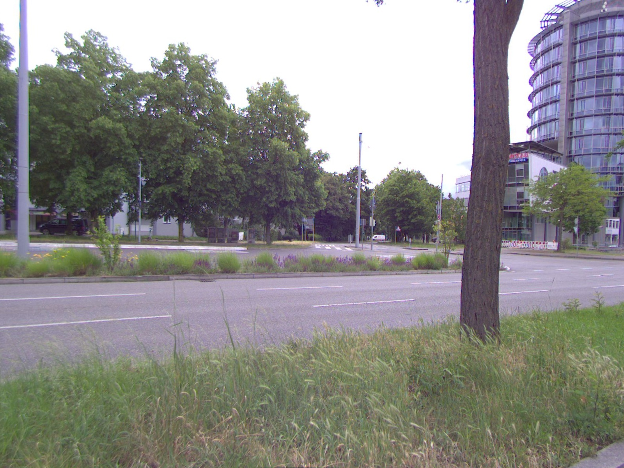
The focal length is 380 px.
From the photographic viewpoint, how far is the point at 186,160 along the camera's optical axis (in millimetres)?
28811

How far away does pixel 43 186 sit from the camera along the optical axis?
93.6ft

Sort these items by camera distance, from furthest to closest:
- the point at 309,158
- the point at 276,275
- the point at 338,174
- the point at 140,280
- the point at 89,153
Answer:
1. the point at 338,174
2. the point at 309,158
3. the point at 89,153
4. the point at 276,275
5. the point at 140,280

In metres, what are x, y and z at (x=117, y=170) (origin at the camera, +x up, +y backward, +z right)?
(4.32, -26.70, -13.71)

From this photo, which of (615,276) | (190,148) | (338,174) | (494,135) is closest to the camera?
(494,135)

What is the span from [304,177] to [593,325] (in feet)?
101

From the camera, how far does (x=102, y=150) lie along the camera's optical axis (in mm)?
27338

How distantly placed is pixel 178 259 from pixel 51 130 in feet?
64.9

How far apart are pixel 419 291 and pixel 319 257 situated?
19.4 ft

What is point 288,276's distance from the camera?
14220 mm

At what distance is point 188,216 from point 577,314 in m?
29.8

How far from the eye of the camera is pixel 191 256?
13870 millimetres

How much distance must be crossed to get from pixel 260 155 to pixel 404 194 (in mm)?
31927

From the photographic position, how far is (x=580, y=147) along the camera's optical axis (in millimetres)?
75743

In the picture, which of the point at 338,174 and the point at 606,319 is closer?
the point at 606,319

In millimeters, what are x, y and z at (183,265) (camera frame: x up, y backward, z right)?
(-1073, -13369, -4513)

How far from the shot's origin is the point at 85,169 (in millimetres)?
27827

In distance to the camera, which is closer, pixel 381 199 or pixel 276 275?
pixel 276 275

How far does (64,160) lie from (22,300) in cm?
2372

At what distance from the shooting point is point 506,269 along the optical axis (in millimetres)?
21324

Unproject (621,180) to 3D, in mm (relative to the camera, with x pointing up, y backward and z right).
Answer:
(9729, -73889, 58234)

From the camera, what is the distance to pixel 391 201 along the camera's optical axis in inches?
2401

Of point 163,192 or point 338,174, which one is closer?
point 163,192
